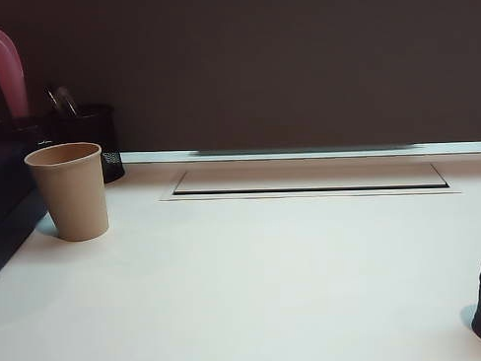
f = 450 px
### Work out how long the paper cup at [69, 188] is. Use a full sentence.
A ruler laid along the paper cup at [69, 188] would read about 109mm.

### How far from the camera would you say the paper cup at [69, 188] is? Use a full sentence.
Along the camera's viewing axis, the paper cup at [69, 188] is 463mm out.

